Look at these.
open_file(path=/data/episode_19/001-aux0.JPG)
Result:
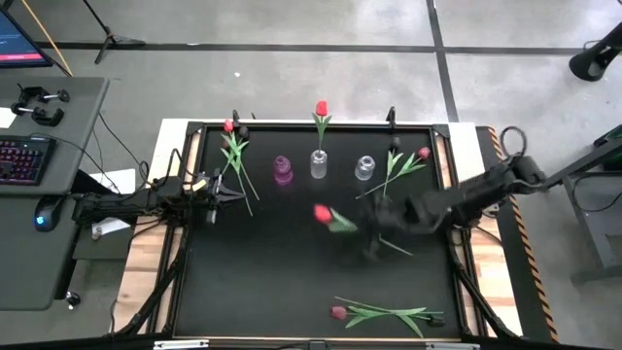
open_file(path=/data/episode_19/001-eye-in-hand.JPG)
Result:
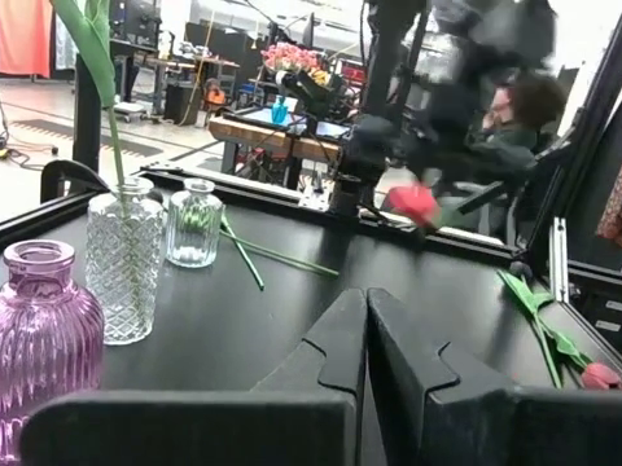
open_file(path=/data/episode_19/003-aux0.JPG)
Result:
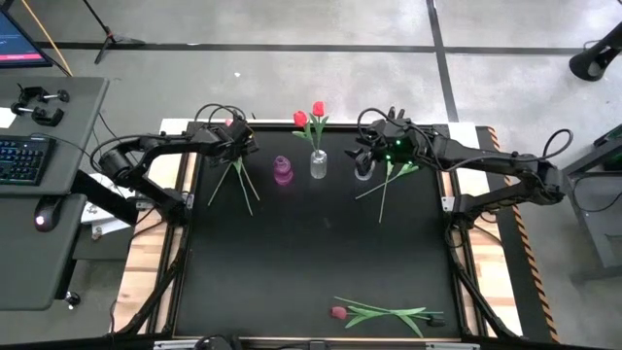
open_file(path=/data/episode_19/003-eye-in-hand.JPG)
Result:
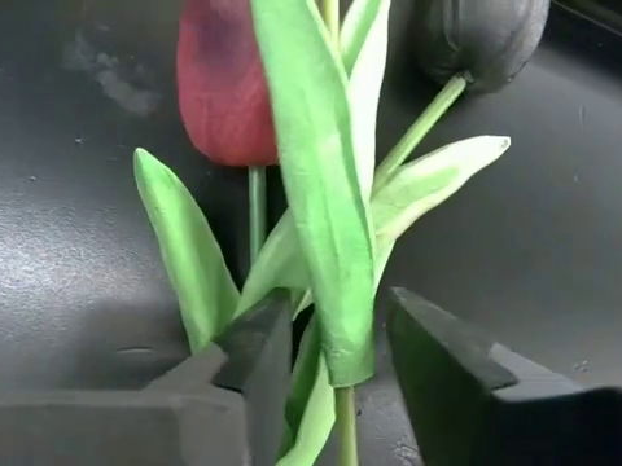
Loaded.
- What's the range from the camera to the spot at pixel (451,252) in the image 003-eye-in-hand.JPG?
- 13.9 cm
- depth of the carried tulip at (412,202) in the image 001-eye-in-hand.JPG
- 43.5 cm
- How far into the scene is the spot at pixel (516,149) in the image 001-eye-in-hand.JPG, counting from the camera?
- 41.1 cm
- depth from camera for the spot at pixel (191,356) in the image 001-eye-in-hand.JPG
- 36.2 cm
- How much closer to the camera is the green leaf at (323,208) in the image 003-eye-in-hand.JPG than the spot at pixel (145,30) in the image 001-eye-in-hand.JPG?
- 485.1 cm
